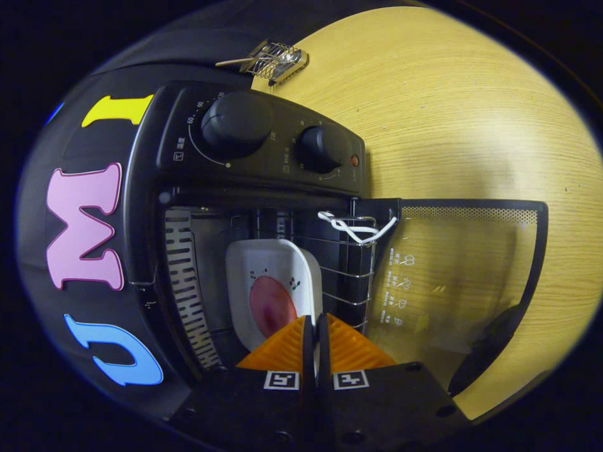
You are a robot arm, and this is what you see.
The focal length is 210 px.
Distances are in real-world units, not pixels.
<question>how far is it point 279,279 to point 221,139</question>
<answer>136 mm</answer>
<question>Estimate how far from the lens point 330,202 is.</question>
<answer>146 mm</answer>
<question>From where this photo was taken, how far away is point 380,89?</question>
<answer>171 mm</answer>
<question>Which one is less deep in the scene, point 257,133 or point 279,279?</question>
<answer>point 257,133</answer>
